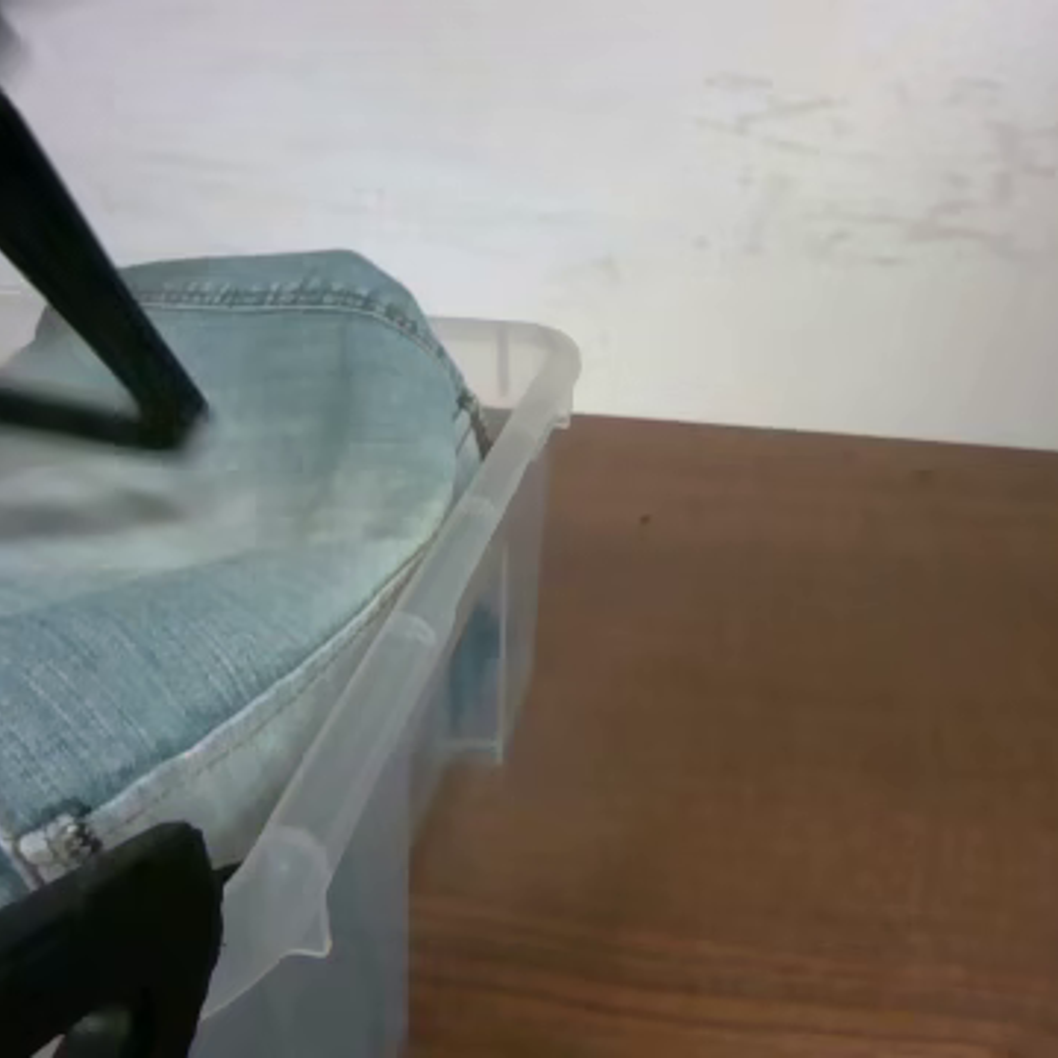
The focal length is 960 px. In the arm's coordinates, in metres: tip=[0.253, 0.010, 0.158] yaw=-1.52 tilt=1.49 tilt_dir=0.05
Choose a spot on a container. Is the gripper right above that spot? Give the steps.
Container: pixel (342, 1012)
Where the gripper would land: below the picture
Error right in the picture ≈ -0.070 m
Error up in the picture ≈ 0.070 m
Picture right, in the arm's axes = (cos(yaw), sin(yaw)) = (cos(-1.52), sin(-1.52)) = (0.051, -0.999)
Picture up, in the arm's axes = (-sin(yaw), cos(yaw)) = (0.999, 0.051)
Move = error right × picture right + error up × picture up = -0.070 × (0.051, -0.999) + 0.070 × (0.999, 0.051) = (0.066, 0.074) m
Goal = tip + move = (0.253, 0.010) + (0.066, 0.074) = (0.319, 0.084) m
Length of the move = √(0.066² + 0.074²) = 0.099 m
Lined up (within 0.02 m)? 0.099 ≥ 0.02, so no
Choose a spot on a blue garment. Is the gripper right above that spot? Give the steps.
Blue garment: pixel (145, 636)
Where the gripper would land: below the picture
Error right in the picture ≈ -0.111 m
Error up in the picture ≈ 0.099 m
Picture right, in the arm's axes = (cos(yaw), sin(yaw)) = (cos(-1.52), sin(-1.52)) = (0.051, -0.999)
Picture up, in the arm's axes = (-sin(yaw), cos(yaw)) = (0.999, 0.051)
Move = error right × picture right + error up × picture up = -0.111 × (0.051, -0.999) + 0.099 × (0.999, 0.051) = (0.093, 0.116) m
Goal = tip + move = (0.253, 0.010) + (0.093, 0.116) = (0.346, 0.126) m
Length of the move = √(0.093² + 0.116²) = 0.149 m
Lined up (within 0.02 m)? 0.149 ≥ 0.02, so no
